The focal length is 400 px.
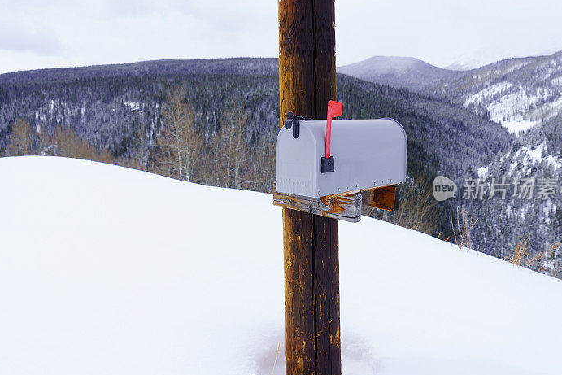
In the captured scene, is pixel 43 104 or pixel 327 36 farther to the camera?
pixel 43 104

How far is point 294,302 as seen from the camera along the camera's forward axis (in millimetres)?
2204

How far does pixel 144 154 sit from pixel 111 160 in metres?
5.47

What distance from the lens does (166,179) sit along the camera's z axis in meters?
7.64

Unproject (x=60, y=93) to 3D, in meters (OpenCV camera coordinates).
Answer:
(-40.43, -17.17, 74.73)

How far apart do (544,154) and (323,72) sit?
88.2 meters

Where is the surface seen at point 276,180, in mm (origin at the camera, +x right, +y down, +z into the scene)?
(-19, -35, 1938)

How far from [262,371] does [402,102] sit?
261 feet

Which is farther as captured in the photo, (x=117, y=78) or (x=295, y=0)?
(x=117, y=78)

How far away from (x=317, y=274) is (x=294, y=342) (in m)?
0.43

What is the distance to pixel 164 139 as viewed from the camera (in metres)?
26.5

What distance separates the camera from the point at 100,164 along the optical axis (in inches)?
319

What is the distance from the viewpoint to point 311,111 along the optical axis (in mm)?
2010

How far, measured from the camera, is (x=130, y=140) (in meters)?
56.8

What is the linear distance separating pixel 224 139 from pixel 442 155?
4142 centimetres

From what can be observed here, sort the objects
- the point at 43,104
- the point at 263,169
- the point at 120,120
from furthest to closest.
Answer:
the point at 43,104 > the point at 120,120 > the point at 263,169

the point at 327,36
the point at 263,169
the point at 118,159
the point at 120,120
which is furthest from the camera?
the point at 120,120

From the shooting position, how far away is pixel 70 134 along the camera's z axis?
48.4 meters

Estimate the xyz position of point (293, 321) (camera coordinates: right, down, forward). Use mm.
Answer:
(68, 744, 2233)

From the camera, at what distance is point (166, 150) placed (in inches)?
1142

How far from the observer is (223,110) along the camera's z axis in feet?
178

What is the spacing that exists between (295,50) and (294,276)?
1.18m

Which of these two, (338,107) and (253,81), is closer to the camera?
(338,107)
